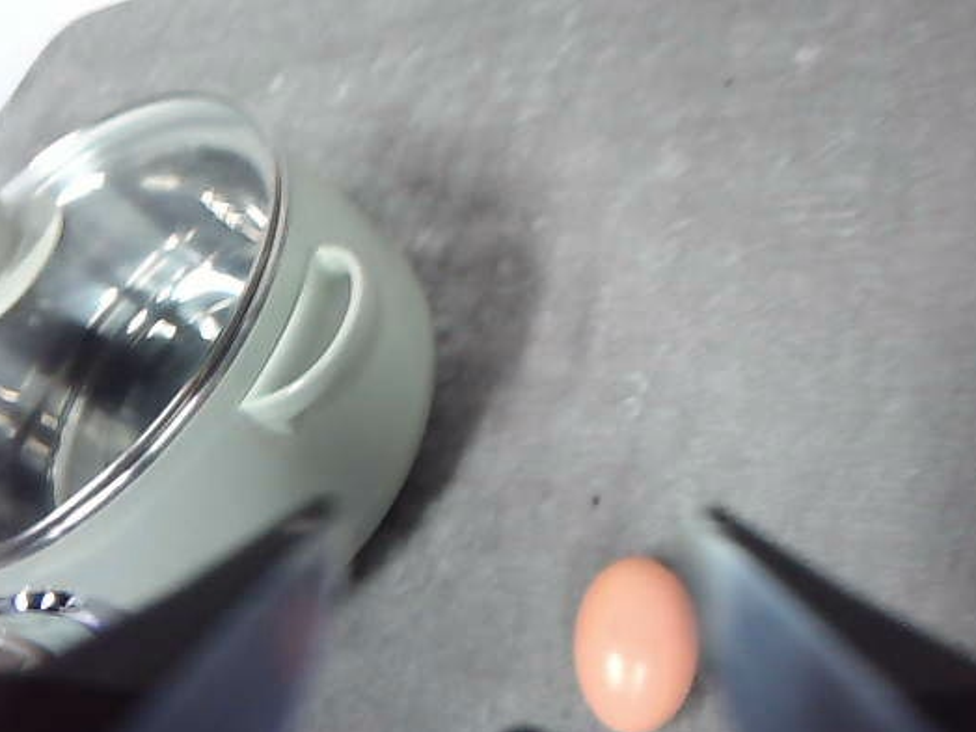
### To line the brown egg at (636, 645) up vertically with the lid in the picture, must the brown egg at (636, 645) slide to the right?
no

### In a depth map where nearer surfaces are rendered brighter, which of the brown egg at (636, 645) or the lid would appear brighter?
the brown egg

### Suppose the gripper picks items starting from the bottom of the frame and working up. Which of the lid or the brown egg at (636, 645) does it pick first?
the brown egg

### To bring the lid toward the brown egg at (636, 645), should the gripper drag it rightward in the image?
yes

### For the brown egg at (636, 645) and the lid to be equally far from the camera by moving only the lid, should the lid go away from the camera or toward the camera?
toward the camera

### If a horizontal line swept up the image from its bottom edge, which would it touch first, the brown egg at (636, 645) or the lid?
the brown egg

